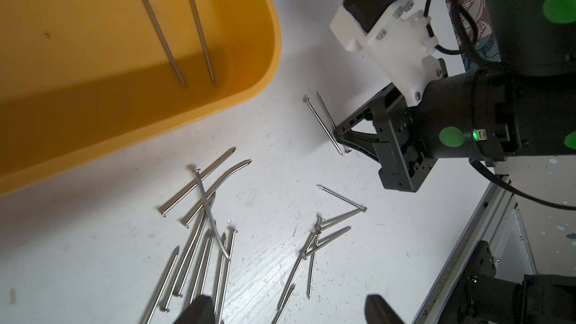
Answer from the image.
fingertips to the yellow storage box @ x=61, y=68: 187 mm
